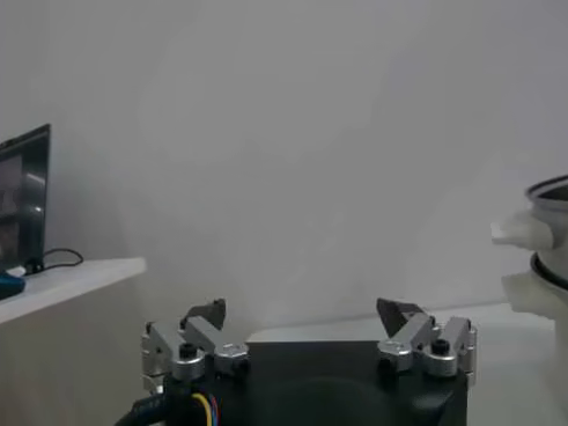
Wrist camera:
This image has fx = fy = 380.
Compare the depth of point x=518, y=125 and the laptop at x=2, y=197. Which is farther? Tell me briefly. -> That's the laptop at x=2, y=197.
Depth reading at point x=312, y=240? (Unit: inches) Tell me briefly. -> The depth is 28.1 inches.
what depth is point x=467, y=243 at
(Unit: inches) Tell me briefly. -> I'd estimate 25.5 inches.
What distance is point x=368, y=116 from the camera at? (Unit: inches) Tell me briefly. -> Estimated at 26.0 inches.
